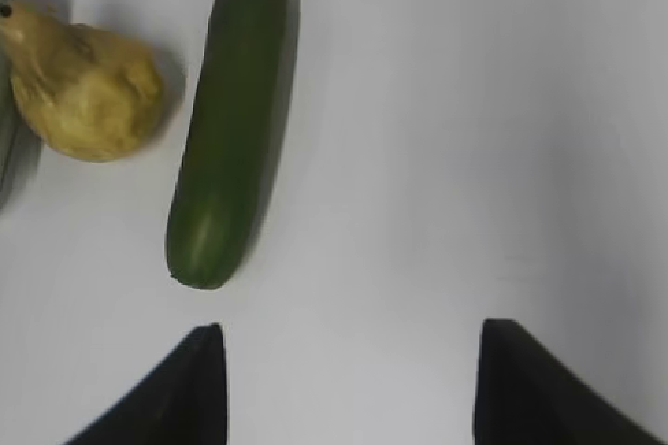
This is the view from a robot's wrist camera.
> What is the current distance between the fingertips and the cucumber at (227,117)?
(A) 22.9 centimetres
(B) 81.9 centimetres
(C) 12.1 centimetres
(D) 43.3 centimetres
A
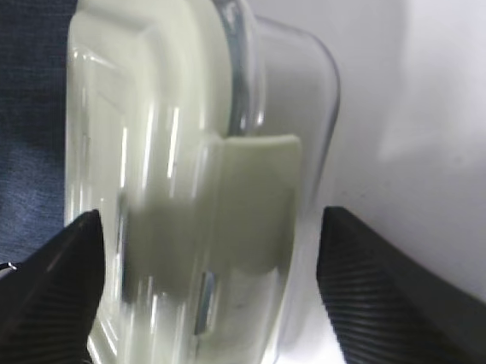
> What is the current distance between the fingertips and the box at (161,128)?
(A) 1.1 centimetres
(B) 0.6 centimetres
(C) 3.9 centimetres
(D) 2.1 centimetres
C
